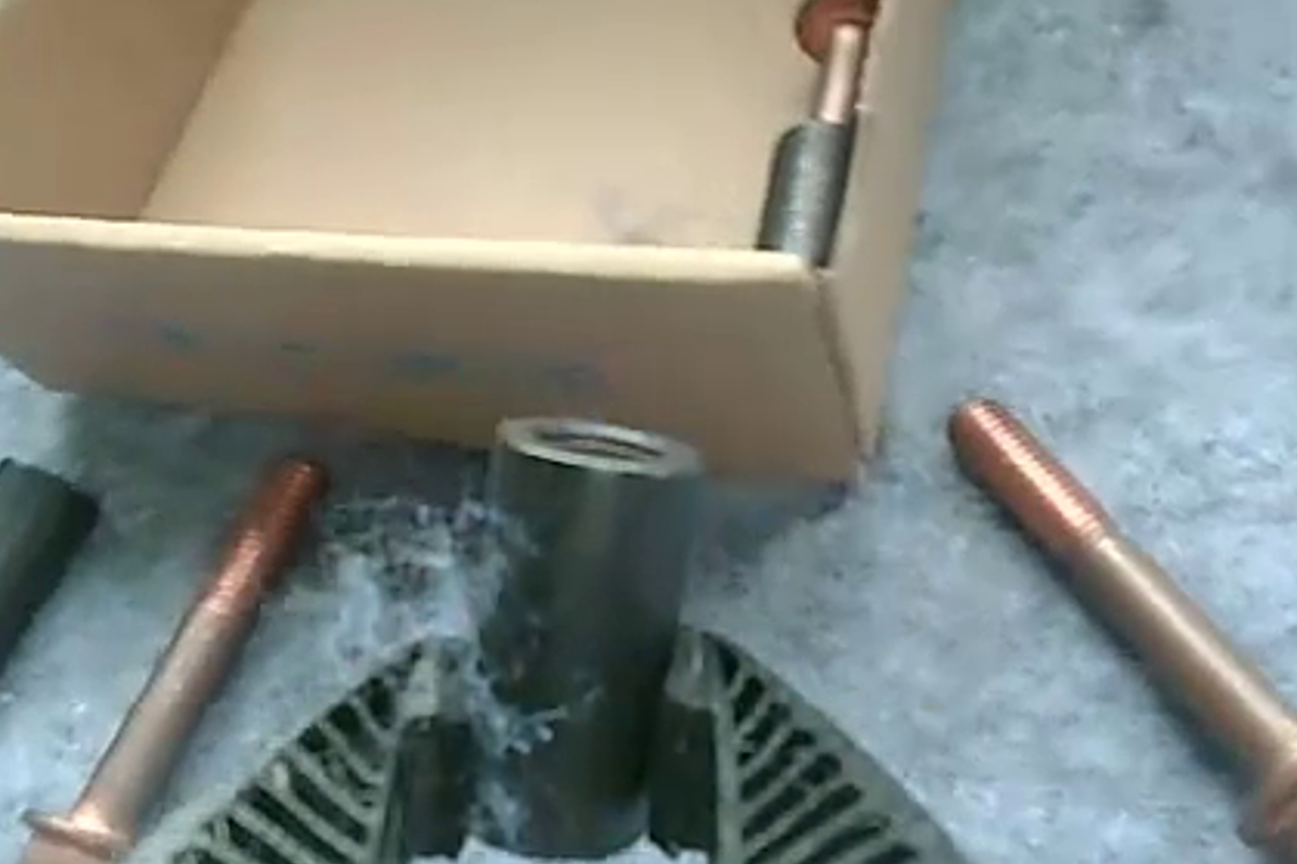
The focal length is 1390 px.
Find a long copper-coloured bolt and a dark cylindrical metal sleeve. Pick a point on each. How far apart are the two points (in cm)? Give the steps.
Long copper-coloured bolt: at (72, 846), depth: about 19.4 cm
Dark cylindrical metal sleeve: at (595, 500), depth: about 10.6 cm
Difference across the image: about 9.2 cm
Depth difference = 19.4 - 10.6 = 8.8 cm
Distance = sqrt(difference across the image^2 + depth difference^2) = sqrt(9.2^2 + 8.8^2) = 12.7 cm
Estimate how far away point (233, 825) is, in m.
0.092
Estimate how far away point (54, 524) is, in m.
0.230
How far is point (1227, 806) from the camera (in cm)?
17.0
